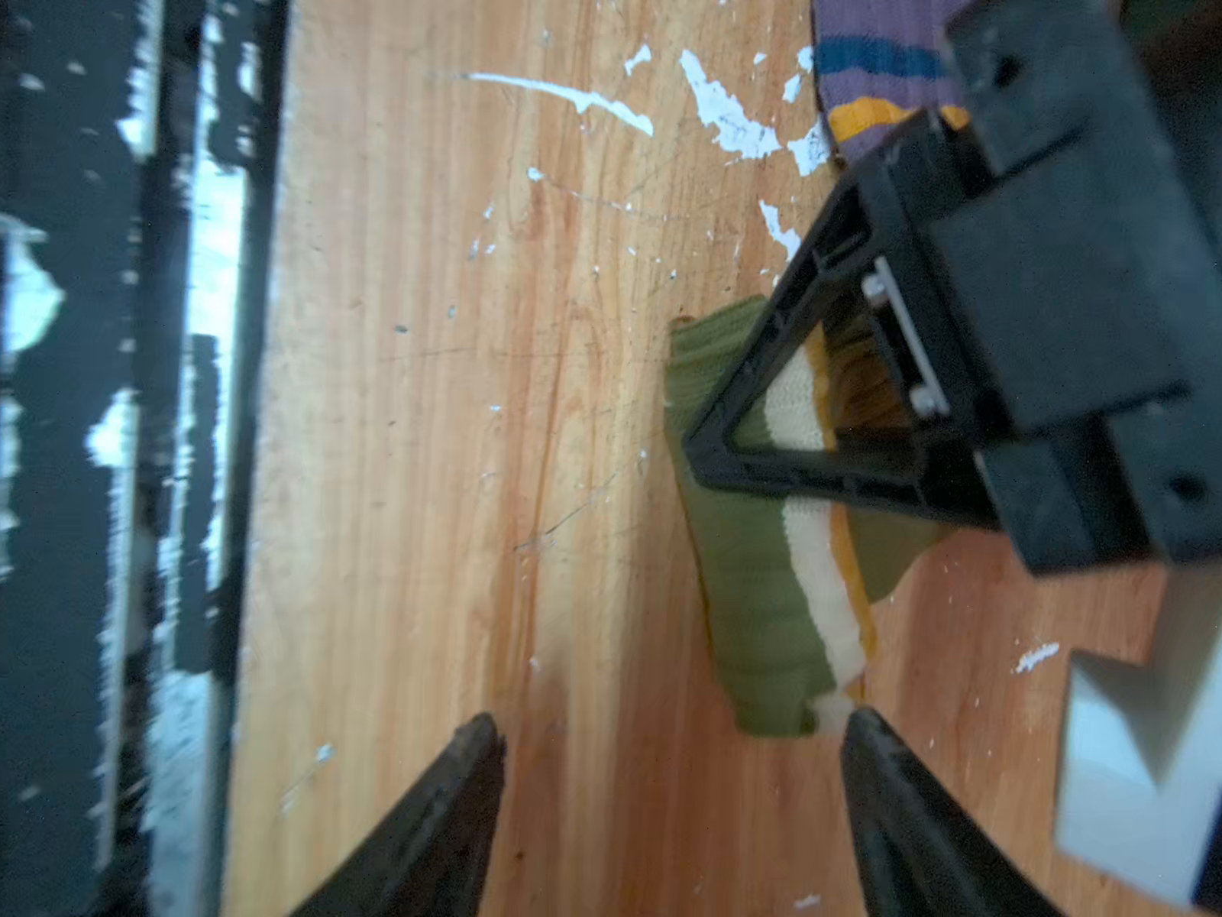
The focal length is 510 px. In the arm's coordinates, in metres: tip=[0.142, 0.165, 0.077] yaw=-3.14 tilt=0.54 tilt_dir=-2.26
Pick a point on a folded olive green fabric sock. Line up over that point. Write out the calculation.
Folded olive green fabric sock: pixel (751, 571)
Spot straight below the gripper: (591, 611)
Error right in the picture ~ 0.036 m
Error up in the picture ~ 0.016 m
Picture right, in the arm's axes = (cos(yaw), sin(yaw)) = (cos(-3.14), sin(-3.14)) = (-1.000, -0.002)
Picture up, in the arm's axes = (-sin(yaw), cos(yaw)) = (0.002, -1.000)
Move = error right * picture right + error up * picture up = 0.036 * (-1.000, -0.002) + 0.016 * (0.002, -1.000) = (-0.036, -0.016) m
Goal = tip + move = (0.142, 0.165) + (-0.036, -0.016) = (0.106, 0.149) m
Length of the move = sqrt((-0.036)**2 + (-0.016)**2) = 0.039 m
Lined up already (within 0.02 m)? 0.039 >= 0.02, so no
